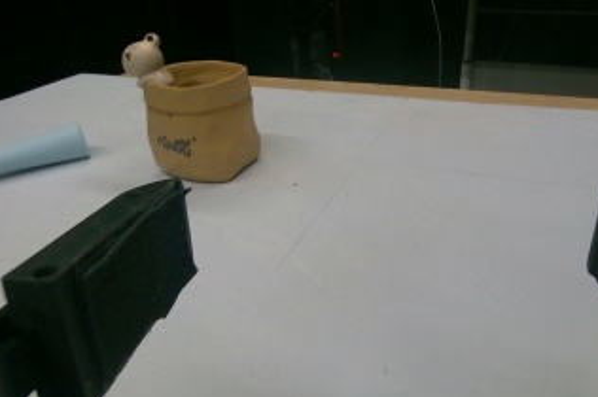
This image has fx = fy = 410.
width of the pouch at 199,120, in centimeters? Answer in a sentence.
The estimated width of the pouch at 199,120 is 7.6 cm.
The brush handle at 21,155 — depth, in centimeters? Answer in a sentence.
The brush handle at 21,155 sits 33.9 cm from the camera.
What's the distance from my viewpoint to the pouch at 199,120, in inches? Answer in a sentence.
In camera coordinates, the pouch at 199,120 has a depth of 11.4 in.
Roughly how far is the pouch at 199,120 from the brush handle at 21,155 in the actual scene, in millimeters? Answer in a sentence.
The distance of the pouch at 199,120 from the brush handle at 21,155 is about 177 mm.
